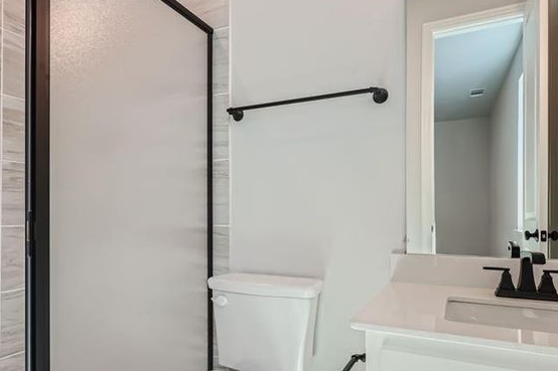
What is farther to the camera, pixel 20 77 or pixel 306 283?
pixel 20 77

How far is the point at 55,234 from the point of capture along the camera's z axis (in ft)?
3.40

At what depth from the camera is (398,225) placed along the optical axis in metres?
1.31

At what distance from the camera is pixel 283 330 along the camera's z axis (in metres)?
1.29

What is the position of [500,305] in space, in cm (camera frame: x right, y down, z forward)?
(59, 32, 94)

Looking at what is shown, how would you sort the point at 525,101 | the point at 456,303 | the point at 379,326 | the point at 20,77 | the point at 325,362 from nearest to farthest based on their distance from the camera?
the point at 379,326 < the point at 456,303 < the point at 525,101 < the point at 325,362 < the point at 20,77

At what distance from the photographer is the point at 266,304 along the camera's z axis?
132cm

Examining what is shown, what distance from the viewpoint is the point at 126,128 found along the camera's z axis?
131cm

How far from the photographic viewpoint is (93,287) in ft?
3.77

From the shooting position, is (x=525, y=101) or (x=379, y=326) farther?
(x=525, y=101)

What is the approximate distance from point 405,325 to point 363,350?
2.30 feet

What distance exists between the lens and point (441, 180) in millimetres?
1257

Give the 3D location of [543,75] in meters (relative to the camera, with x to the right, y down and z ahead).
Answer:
(0.82, -0.34, 1.14)

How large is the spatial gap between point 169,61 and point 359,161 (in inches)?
33.5

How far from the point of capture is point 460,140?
1.25m

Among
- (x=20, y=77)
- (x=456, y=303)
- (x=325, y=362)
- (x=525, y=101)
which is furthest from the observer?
(x=20, y=77)

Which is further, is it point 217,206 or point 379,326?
point 217,206

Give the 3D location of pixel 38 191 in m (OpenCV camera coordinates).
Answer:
(-0.62, 0.02, 0.96)

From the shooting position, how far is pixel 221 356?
4.58ft

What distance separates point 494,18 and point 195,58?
1.15 meters

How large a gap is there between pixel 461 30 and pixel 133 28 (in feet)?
3.77

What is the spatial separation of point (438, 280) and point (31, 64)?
1.33 m

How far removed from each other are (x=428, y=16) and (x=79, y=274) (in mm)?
1439
